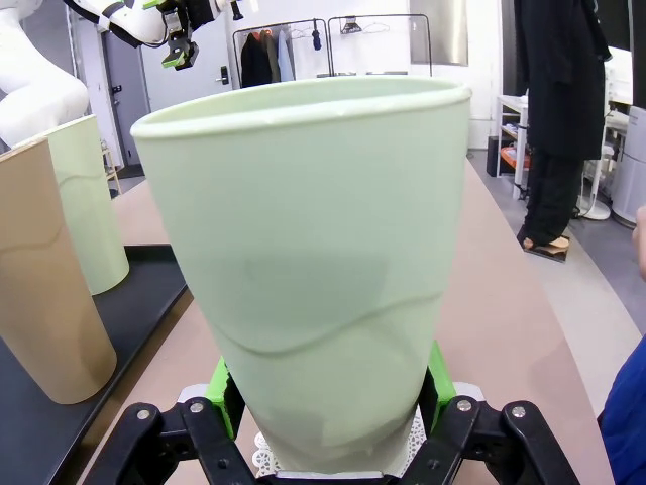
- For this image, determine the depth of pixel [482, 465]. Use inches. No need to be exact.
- about 6 inches
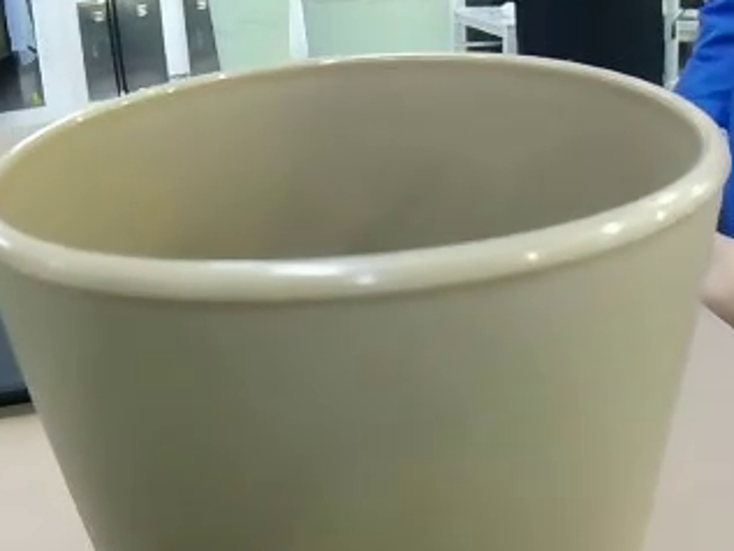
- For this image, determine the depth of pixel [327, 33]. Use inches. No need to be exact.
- about 18 inches
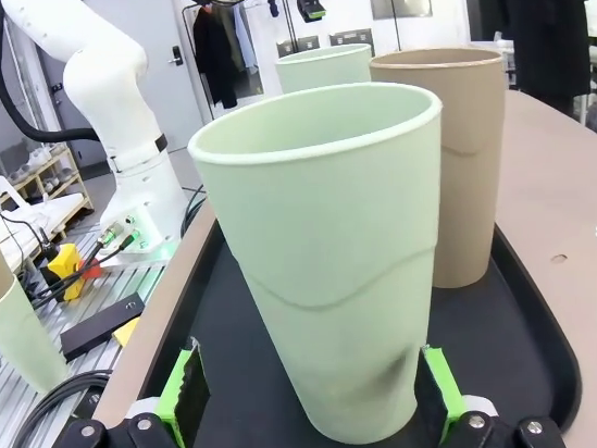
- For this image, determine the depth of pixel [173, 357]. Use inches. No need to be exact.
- about 10 inches
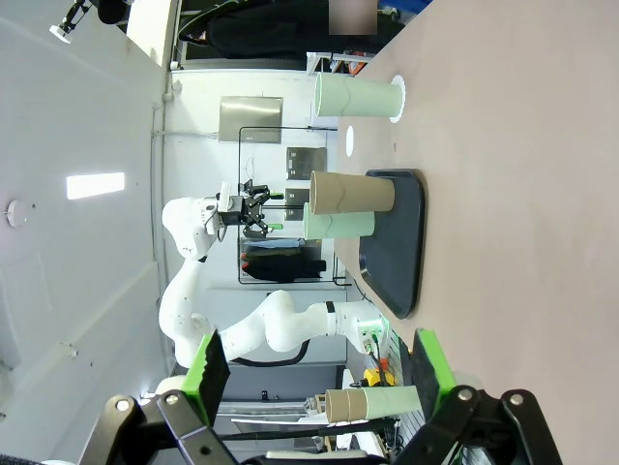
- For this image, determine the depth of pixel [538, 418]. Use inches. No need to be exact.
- about 3 inches
